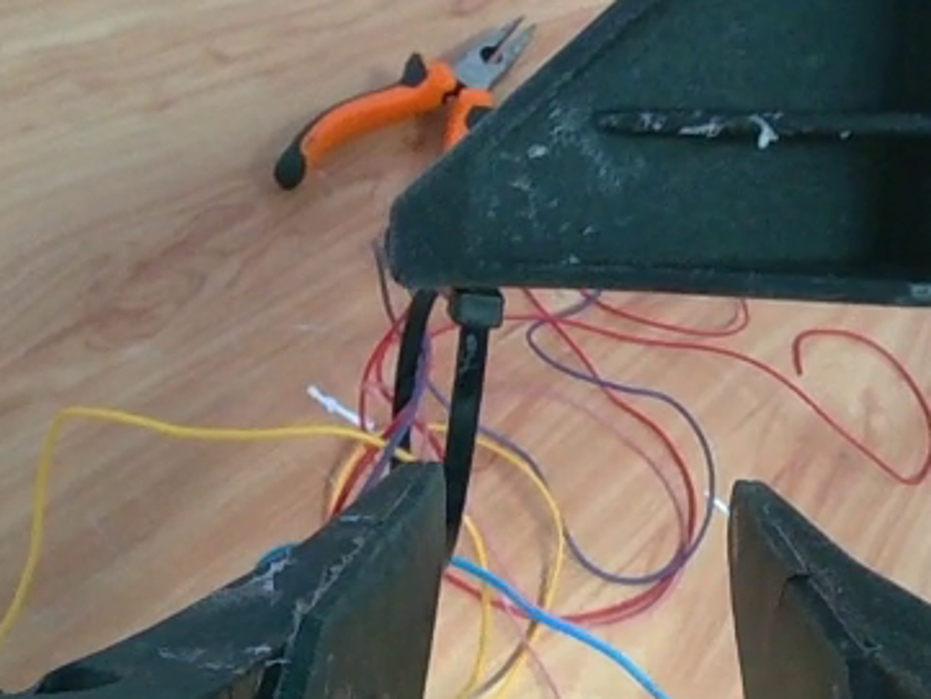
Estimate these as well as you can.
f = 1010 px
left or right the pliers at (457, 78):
left
